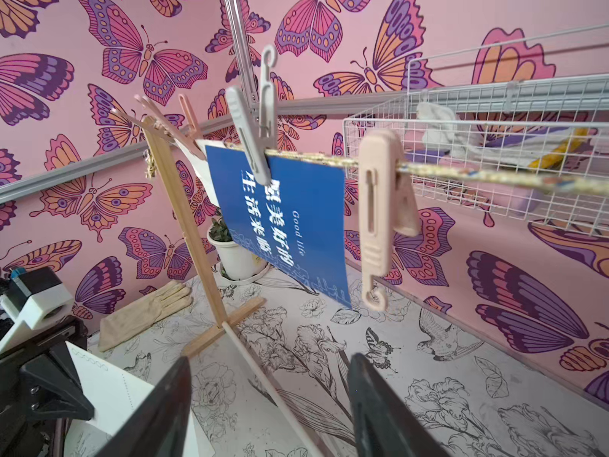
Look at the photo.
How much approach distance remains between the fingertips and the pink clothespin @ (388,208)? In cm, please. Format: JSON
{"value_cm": 3.5}
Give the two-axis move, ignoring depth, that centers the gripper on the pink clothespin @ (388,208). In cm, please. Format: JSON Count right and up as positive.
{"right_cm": 4.8, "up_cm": 4.6}
